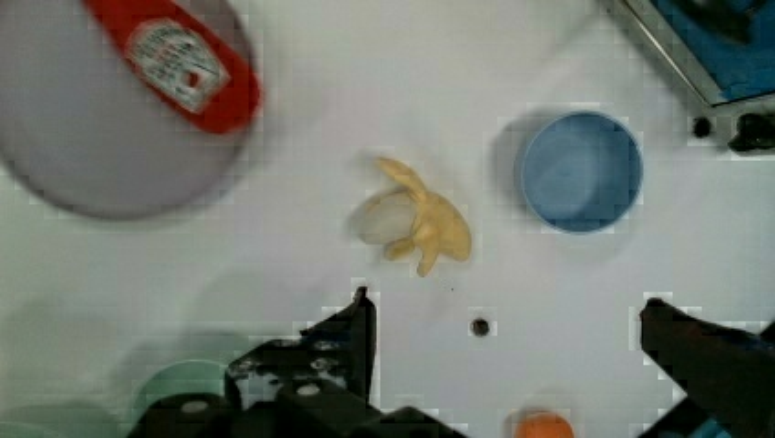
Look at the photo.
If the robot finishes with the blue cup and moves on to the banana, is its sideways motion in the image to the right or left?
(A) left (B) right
(A)
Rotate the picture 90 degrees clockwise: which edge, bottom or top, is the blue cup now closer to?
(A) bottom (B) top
(A)
